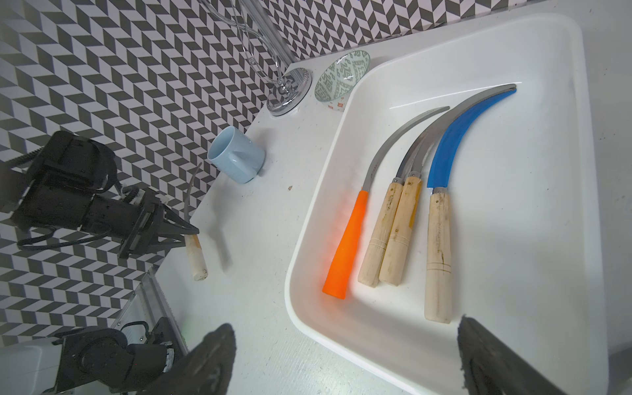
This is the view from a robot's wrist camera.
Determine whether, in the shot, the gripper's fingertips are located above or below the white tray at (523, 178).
Below
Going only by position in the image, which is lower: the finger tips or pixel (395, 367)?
Pixel (395, 367)
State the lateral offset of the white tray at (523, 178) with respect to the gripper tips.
7.9 inches right
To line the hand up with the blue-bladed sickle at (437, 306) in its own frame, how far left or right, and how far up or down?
3.9 inches right / 3.2 inches down
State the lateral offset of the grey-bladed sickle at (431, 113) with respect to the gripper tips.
5.9 inches right
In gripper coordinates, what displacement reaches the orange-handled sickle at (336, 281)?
0.3 inches right / 4.5 inches down / 5.6 inches forward
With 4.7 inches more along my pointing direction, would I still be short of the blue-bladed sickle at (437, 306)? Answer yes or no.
No
